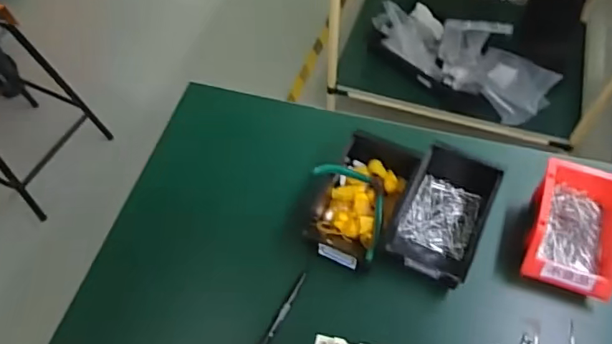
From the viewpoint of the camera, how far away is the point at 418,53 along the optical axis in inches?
69.24

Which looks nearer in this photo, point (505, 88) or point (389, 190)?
point (389, 190)

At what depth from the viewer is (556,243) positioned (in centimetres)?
65.5

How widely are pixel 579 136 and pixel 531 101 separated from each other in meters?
0.194

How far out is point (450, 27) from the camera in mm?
1611

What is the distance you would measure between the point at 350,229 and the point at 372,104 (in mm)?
1204

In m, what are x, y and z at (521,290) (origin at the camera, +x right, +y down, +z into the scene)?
(0.287, 0.158, 0.661)

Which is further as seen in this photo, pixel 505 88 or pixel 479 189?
pixel 505 88

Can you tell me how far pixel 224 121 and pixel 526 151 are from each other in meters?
0.461

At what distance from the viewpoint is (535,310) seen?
65.7cm

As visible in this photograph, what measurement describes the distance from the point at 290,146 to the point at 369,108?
105.8cm

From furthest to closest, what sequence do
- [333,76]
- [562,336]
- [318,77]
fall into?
1. [318,77]
2. [333,76]
3. [562,336]

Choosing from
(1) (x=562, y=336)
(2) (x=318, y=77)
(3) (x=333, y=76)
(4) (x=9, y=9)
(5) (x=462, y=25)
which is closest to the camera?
(1) (x=562, y=336)

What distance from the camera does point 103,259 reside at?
0.703 meters

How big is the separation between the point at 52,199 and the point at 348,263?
1.542 metres

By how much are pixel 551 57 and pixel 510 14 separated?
0.247 metres

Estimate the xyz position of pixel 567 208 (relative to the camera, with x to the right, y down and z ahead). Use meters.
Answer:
(0.353, 0.049, 0.669)

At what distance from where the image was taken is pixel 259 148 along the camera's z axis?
83.0cm

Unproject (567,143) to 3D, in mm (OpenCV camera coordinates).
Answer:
(874, -95, 1657)

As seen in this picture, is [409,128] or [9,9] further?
[9,9]

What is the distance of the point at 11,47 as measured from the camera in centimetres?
191.8

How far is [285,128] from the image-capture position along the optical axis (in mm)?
814

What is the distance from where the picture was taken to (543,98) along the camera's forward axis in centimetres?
165.7
